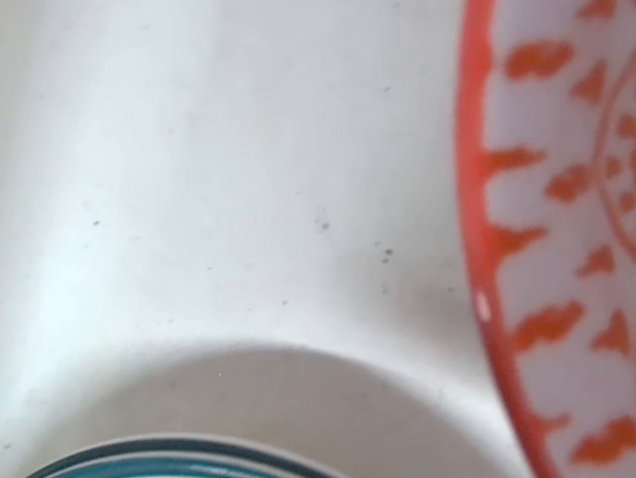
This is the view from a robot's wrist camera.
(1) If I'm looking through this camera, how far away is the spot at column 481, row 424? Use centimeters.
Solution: Approximately 13.5 centimeters.
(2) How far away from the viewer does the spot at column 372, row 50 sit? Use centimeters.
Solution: Roughly 13.0 centimeters from the viewpoint.
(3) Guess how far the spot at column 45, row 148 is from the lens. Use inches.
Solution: It's 6.5 inches away.
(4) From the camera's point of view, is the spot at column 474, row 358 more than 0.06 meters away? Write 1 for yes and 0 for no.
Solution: 1
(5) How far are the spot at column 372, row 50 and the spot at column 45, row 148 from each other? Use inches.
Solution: 3.4 inches or so.
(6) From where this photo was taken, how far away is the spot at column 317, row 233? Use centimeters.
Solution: Around 14.1 centimeters.
